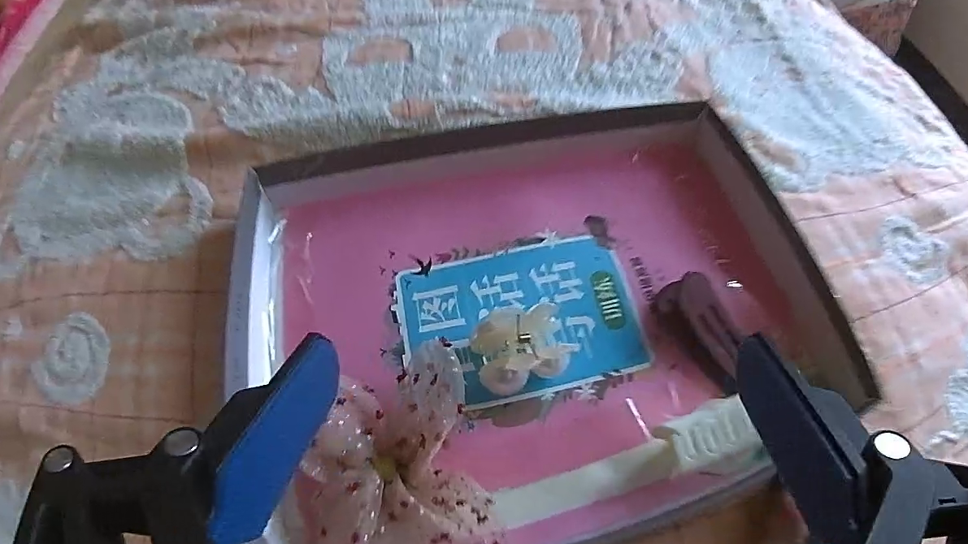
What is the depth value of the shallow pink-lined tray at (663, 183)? Looks like 32.1 centimetres.
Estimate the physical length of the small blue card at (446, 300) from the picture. Roughly 12.2 centimetres at its longest.
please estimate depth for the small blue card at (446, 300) The camera is 25.9 centimetres from the small blue card at (446, 300).
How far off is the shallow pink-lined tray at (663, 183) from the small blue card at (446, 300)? Roughly 15.9 centimetres.
